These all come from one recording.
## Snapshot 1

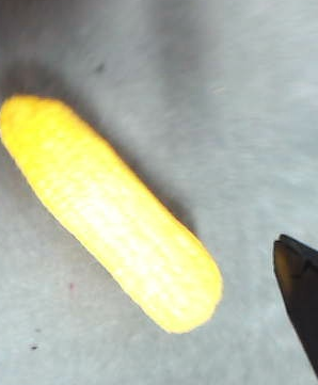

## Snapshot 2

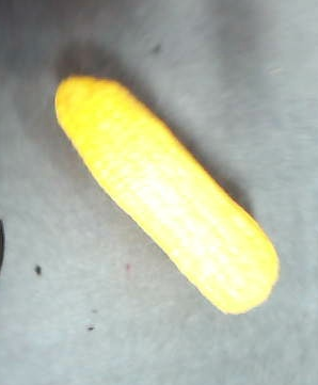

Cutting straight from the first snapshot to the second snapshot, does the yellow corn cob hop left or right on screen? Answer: right
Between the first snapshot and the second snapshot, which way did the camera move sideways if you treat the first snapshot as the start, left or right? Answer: left
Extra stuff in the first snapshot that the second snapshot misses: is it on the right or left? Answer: right
